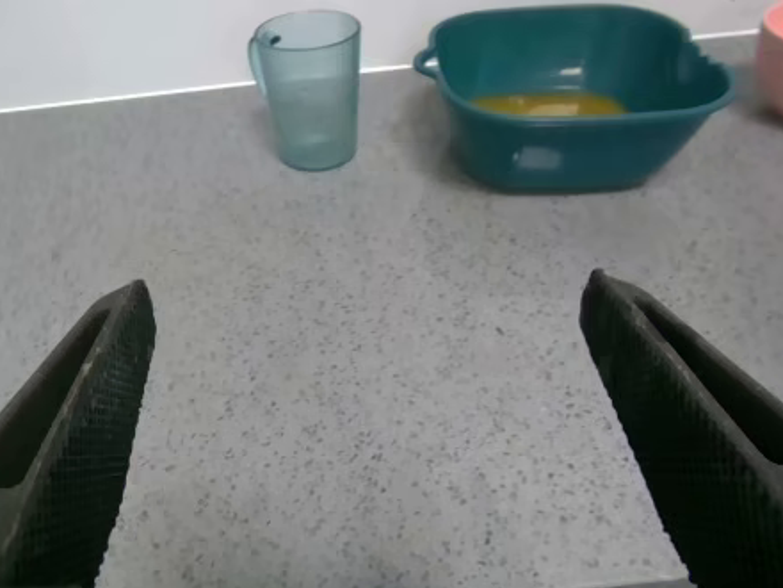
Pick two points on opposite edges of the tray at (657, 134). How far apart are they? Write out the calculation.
Real size ≈ 19.0 cm
Opposite edges: (449, 105), (732, 91)
Apparent size = sqrt((732 - 449)^2 + (105 - 91)^2) = 283 px
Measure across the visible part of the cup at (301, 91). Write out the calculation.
Real size ≈ 7.9 cm
Opposite edges: (260, 91), (358, 91)
Apparent size = 358 - 260 = 98 px
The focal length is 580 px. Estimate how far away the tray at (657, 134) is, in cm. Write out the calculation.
Distance = focal length * real size / apparent size = 580 * 19.0 / 283 = 38.9 cm
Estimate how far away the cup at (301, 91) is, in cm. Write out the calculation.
Distance = focal length * real size / apparent size = 580 * 7.9 / 98 = 46.8 cm
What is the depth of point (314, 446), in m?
0.311
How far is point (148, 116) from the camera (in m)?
0.604
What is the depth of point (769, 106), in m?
0.521
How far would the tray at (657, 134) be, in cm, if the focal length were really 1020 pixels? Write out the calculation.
Distance = focal length * real size / apparent size = 1020 * 19.0 / 283 = 68.5 cm
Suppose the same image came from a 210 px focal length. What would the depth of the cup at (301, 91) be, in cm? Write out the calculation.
Distance = focal length * real size / apparent size = 210 * 7.9 / 98 = 16.9 cm
